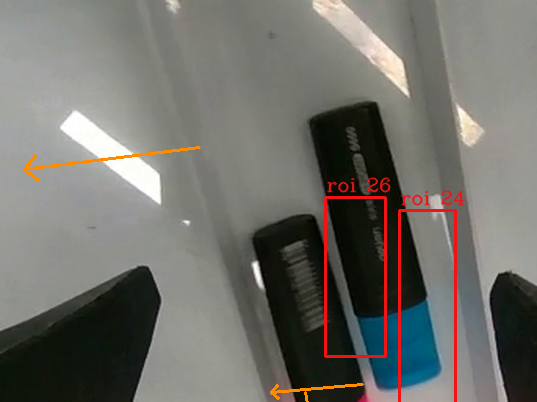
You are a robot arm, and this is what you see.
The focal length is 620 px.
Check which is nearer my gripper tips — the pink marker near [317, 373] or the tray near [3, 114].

The pink marker

